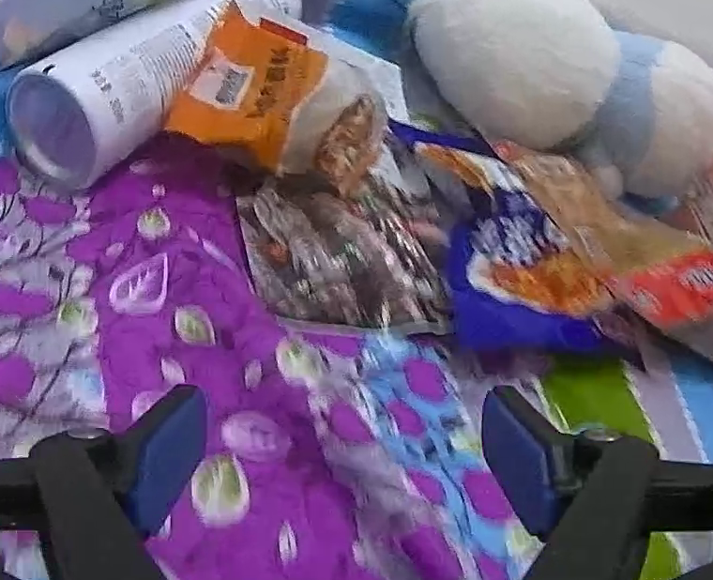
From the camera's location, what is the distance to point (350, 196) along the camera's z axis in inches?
13.56

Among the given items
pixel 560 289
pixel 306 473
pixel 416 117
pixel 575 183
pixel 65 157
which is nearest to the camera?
pixel 306 473

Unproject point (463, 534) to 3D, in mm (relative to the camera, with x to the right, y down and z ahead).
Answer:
(41, 93, 255)

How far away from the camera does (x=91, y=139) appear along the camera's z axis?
0.27m

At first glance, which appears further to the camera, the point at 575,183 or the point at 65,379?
the point at 575,183

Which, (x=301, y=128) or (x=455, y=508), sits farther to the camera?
(x=301, y=128)

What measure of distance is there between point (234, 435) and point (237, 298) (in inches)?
2.10

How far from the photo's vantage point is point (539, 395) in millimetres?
323

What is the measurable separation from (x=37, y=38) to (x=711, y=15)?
2.595 feet

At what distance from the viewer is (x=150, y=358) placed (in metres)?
0.25

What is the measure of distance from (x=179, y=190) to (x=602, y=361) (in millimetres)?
221

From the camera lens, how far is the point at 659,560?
0.902ft

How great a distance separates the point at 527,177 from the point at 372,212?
97mm

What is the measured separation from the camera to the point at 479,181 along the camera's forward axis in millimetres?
360

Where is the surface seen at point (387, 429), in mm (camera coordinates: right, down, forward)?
(12, 55, 276)

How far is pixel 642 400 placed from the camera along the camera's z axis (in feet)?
1.09

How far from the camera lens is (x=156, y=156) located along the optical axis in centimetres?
32.9

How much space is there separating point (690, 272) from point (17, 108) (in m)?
0.35

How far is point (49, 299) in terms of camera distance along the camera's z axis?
0.25m

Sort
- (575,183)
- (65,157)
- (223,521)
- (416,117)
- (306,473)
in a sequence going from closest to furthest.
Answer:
(223,521), (306,473), (65,157), (575,183), (416,117)

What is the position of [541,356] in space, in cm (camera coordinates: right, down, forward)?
(9.2, 3.3, 33.9)
